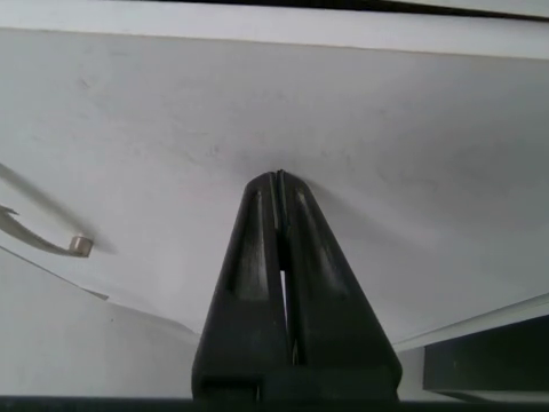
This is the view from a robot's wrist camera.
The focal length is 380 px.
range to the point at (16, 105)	13.5 cm
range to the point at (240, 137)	12.5 cm
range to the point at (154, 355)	87.6 cm
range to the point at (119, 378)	85.7 cm
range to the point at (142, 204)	19.1 cm
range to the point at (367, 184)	13.5 cm
